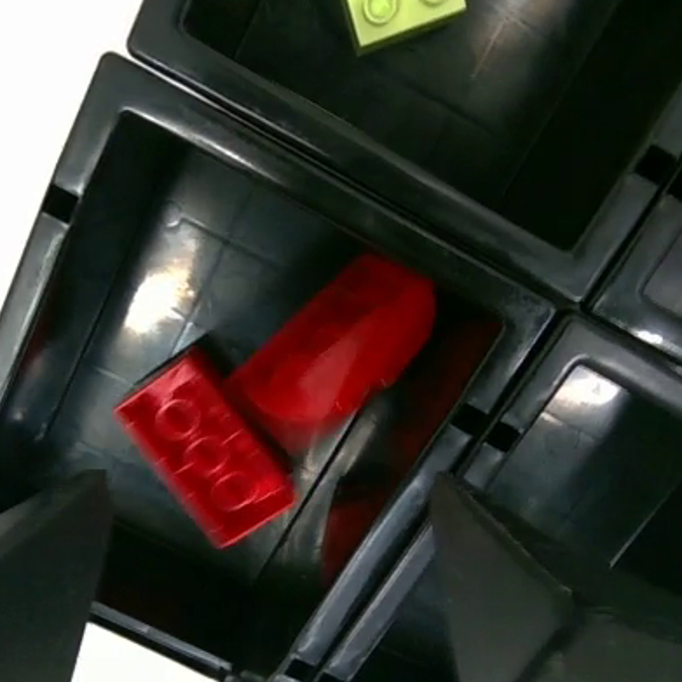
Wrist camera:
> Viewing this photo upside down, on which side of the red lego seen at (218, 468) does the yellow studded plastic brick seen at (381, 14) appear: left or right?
left
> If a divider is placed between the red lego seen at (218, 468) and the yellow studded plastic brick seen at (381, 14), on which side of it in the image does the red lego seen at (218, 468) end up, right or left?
left
